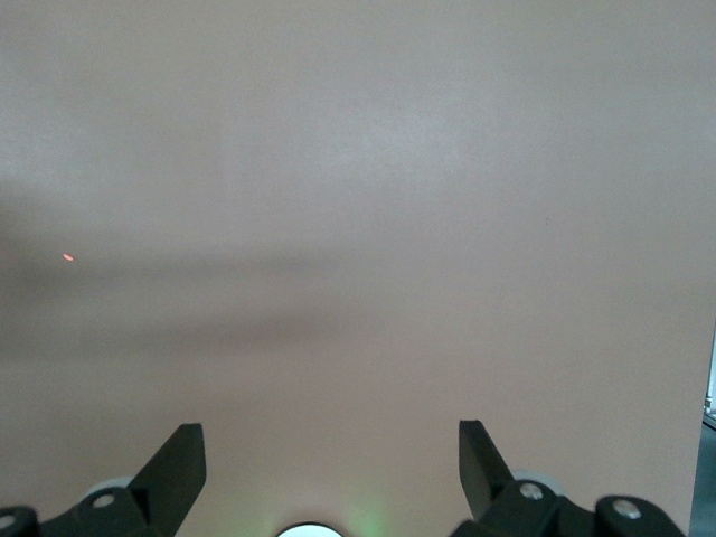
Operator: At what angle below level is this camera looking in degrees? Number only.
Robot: 78
